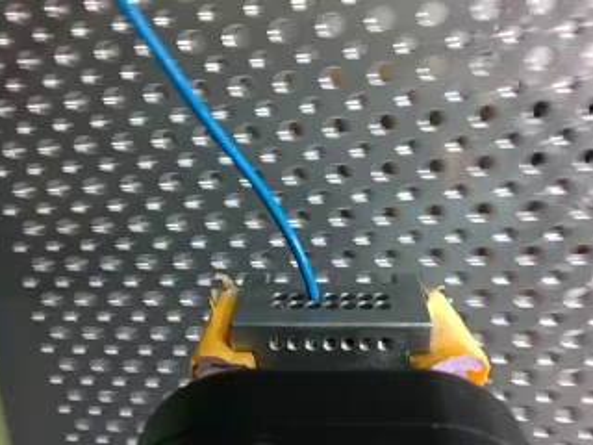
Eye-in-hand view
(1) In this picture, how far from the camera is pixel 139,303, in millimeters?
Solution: It's 291 mm away.
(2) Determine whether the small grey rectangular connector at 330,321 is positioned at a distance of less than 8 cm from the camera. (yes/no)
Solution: No.
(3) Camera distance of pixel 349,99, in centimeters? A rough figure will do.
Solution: Maybe 23 cm.
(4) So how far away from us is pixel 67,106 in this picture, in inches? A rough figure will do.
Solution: Its depth is about 10 in.
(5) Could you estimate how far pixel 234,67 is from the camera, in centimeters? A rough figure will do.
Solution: 24 cm or so.
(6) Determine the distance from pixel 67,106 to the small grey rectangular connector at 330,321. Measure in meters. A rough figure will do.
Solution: I'd say 0.20 m.
